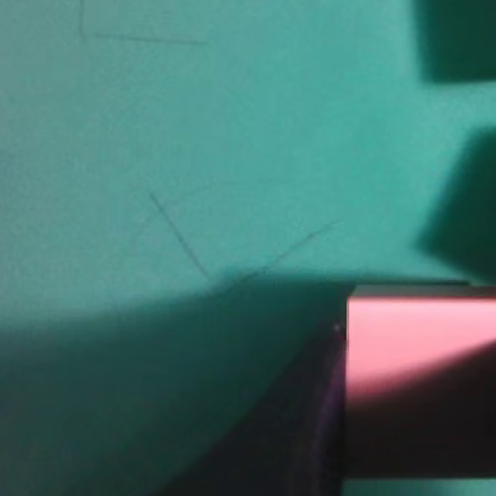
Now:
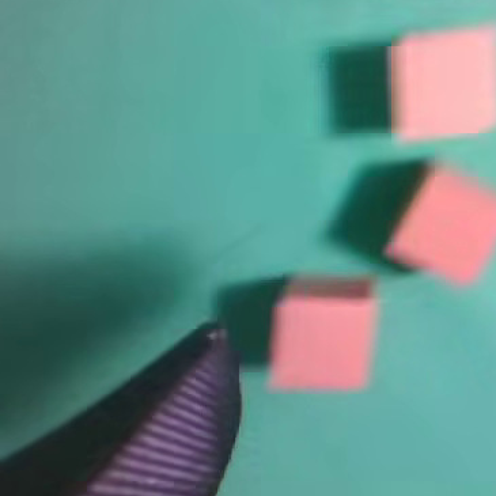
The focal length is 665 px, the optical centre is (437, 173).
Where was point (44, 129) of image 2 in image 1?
[6, 80]
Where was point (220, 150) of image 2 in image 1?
[261, 107]
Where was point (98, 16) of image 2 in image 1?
out of view
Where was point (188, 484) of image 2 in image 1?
on the gripper
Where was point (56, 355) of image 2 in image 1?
[27, 420]
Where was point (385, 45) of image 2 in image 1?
out of view
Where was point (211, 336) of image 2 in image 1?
on the gripper
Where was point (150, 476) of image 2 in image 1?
on the gripper
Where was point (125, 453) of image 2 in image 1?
on the gripper
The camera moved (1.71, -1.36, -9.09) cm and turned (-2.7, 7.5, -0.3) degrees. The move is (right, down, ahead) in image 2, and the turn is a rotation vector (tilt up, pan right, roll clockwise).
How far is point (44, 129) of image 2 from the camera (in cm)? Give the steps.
Match in image 1: (6, 80)
Lens distortion: small
Corrected for the turn = (6, 80) rotated by (2.7, -7.5, 0.3) degrees = (-134, 34)
Parallax in x = -134 − 44 = -178 px
Pixels from centre = -134 − 437 = -571 px
Depth = (focal length × move right − pixels from centre × move ahead) ÷ parallax = (665 × 1.71 − (-571) × (-9.09)) ÷ (-178) = (1137.15 − 5190.39) ÷ (-178) = -4053.24 ÷ (-178) = 22.8 cm
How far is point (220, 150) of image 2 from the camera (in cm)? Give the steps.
Match in image 1: (261, 107)
Lens distortion: small
Corrected for the turn = (261, 107) rotated by (2.7, -7.5, 0.3) degrees = (163, 70)
Parallax in y = 70 − 150 = -80 px
Pixels from centre = 70 − 173 = -103 px
Depth = (focal length × move down − pixels from centre × move ahead) ÷ parallax = (665 × (-1.36) − (-103) × (-9.09)) ÷ (-80) = (-904.4 − 936.27) ÷ (-80) = -1840.67 ÷ (-80) = 23.0 cm
